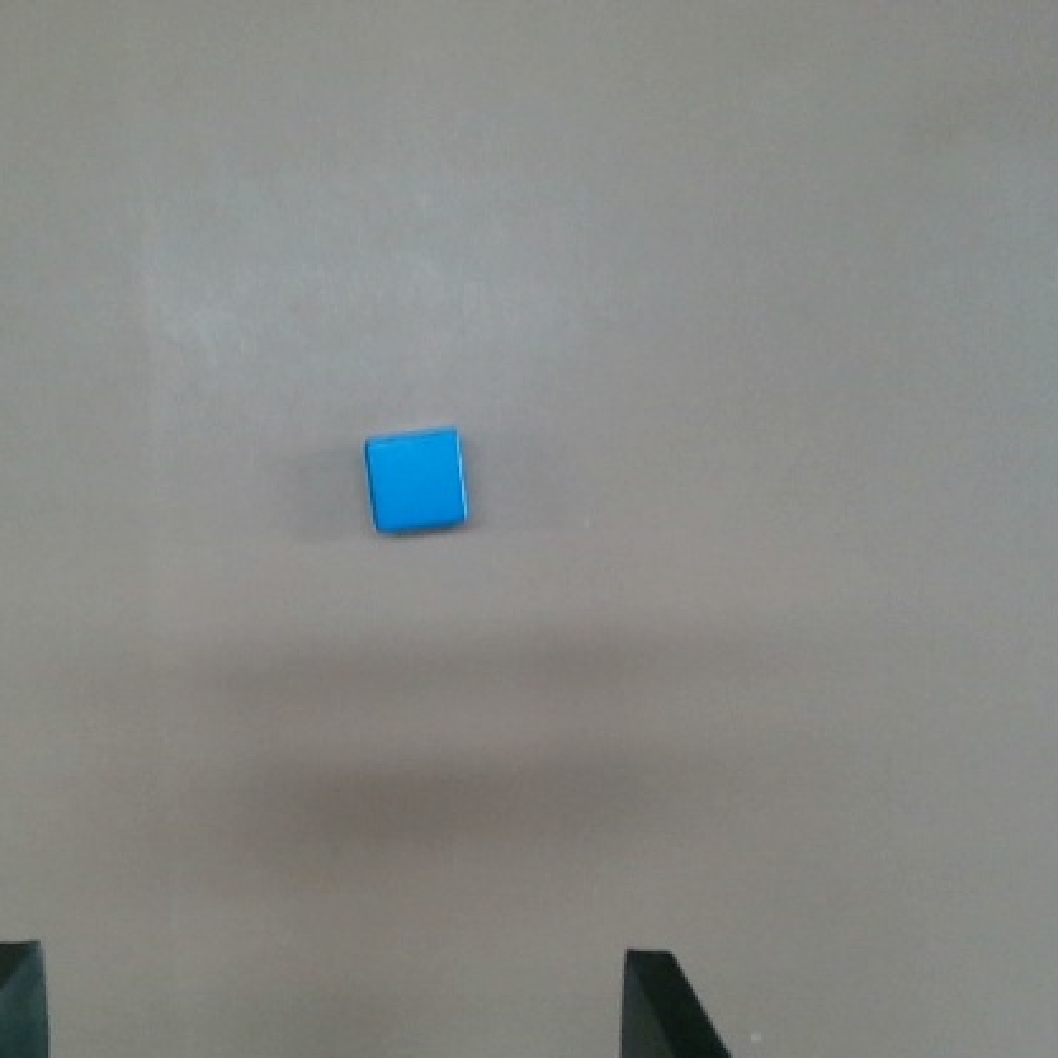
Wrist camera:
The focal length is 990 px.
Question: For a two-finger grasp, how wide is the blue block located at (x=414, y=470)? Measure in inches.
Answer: About 1.9 in, judging by the image.

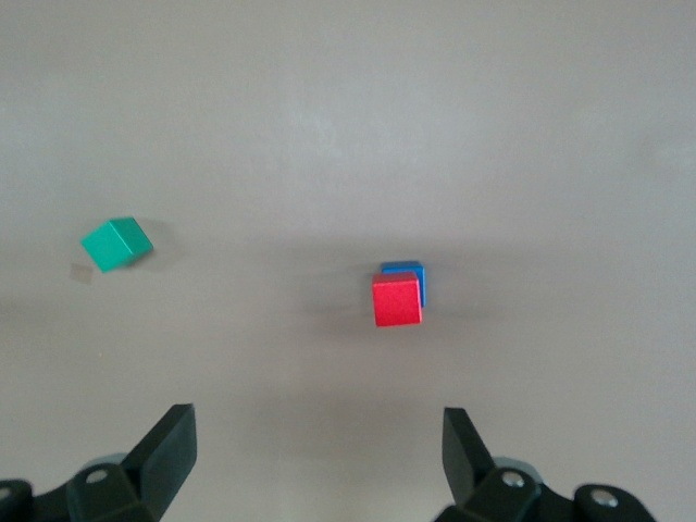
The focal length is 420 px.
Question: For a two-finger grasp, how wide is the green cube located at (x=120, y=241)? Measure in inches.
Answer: About 2.6 in, judging by the image.

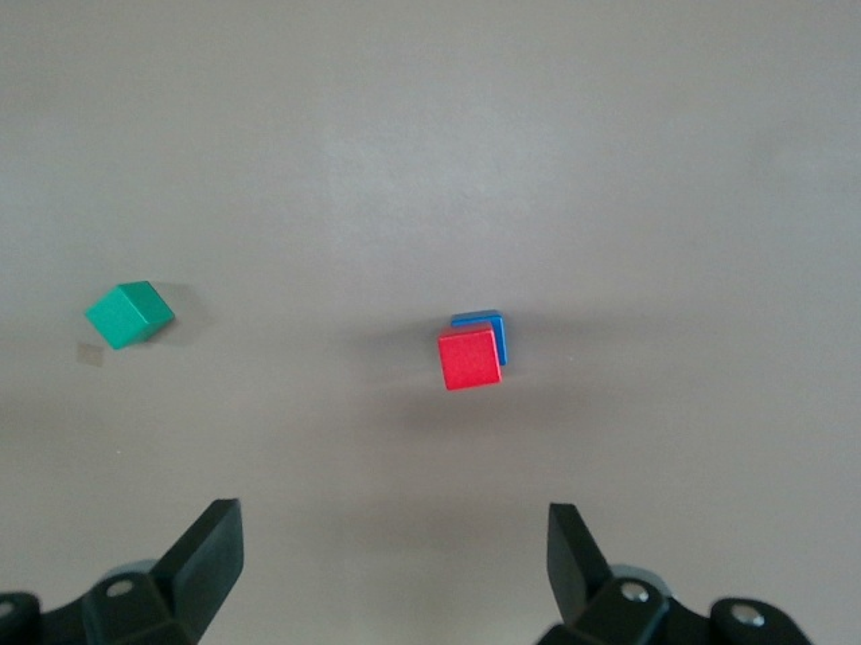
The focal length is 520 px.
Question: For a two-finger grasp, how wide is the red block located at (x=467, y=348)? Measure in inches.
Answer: About 1.9 in, judging by the image.

